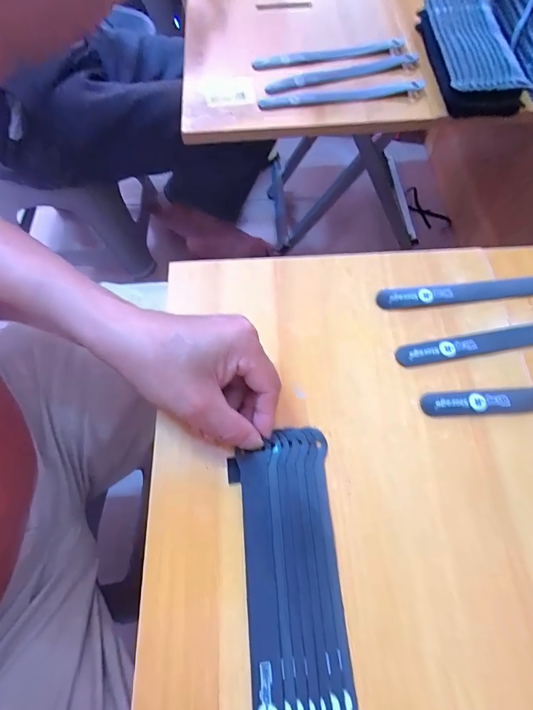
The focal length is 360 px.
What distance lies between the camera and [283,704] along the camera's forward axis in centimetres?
21.3

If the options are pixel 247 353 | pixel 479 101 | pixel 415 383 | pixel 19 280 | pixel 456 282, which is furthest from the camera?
pixel 479 101

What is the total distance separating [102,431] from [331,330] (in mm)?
255

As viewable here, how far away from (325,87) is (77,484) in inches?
21.49

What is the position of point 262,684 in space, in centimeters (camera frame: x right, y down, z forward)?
(-0.2, 19.1, 21.8)

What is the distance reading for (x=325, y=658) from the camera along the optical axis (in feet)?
0.730

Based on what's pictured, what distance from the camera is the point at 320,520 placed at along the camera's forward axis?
0.845ft

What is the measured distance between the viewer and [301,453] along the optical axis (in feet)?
0.881

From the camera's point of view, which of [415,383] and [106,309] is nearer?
[106,309]

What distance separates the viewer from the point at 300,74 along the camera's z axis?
45.2 centimetres

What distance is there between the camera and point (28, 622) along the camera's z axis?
1.047 ft

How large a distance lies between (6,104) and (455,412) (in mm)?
670

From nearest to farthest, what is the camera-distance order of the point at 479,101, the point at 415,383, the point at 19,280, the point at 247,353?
the point at 247,353
the point at 19,280
the point at 415,383
the point at 479,101

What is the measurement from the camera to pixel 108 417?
37.6 cm

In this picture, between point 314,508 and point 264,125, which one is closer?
point 314,508

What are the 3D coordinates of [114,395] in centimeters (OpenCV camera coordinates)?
(-15.3, 4.1, 37.1)

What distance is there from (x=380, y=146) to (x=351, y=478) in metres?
0.666

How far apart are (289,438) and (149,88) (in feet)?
1.944

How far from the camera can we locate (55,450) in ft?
1.195

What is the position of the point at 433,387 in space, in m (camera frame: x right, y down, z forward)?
(0.133, 0.026, 0.288)

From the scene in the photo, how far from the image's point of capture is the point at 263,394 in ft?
0.823

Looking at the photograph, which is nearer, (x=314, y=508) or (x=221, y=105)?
(x=314, y=508)

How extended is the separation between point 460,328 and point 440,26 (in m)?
0.433
